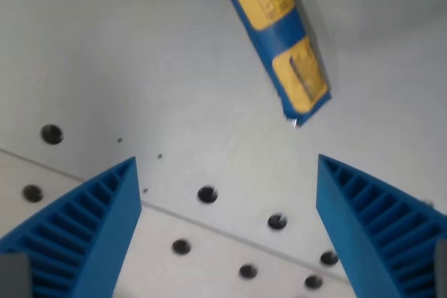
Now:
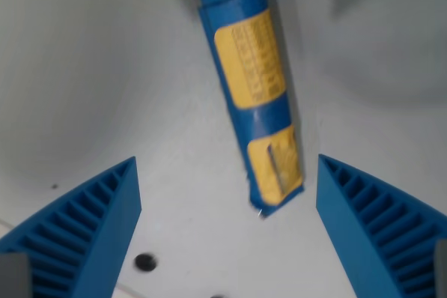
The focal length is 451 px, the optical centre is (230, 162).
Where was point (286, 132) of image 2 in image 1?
[303, 43]
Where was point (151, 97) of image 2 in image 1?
[182, 43]
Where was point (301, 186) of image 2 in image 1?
[327, 93]
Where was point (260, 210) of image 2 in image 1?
[295, 121]
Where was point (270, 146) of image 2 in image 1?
[291, 58]
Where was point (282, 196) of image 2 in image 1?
[312, 103]
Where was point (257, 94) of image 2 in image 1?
[270, 13]
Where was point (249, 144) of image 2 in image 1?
[273, 61]
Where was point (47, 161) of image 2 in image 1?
[109, 119]
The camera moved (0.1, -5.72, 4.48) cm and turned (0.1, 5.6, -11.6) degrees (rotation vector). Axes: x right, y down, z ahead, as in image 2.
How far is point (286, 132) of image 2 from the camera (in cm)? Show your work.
Same point in image 1: (303, 43)
Lens distortion: small
With the camera's turn undone = (303, 43) rotated by (-0.1, -5.6, 11.6) degrees = (281, 58)
Disparity in y = 58 - 132 = -74 px
Pixels from centre = 58 - 162 = -104 px
Depth = (focal length · move down - pixels from centre · move ahead) / disparity = (451 · (-5.72) - (-104) · 4.48) / (-74) = (-2579.72 - (-465.92)) / (-74) = -2113.8 / (-74) = 28.6 cm
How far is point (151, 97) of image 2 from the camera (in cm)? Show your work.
Same point in image 1: (182, 43)
Lens distortion: small
With the camera's turn undone = (182, 43) rotated by (-0.1, -5.6, 11.6) degrees = (162, 31)
Disparity in y = 31 - 97 = -66 px
Pixels from centre = 31 - 162 = -131 px
Depth = (focal length · move down - pixels from centre · move ahead) / disparity = (451 · (-5.72) - (-131) · 4.48) / (-66) = (-2579.72 - (-586.88)) / (-66) = -1992.84 / (-66) = 30.2 cm
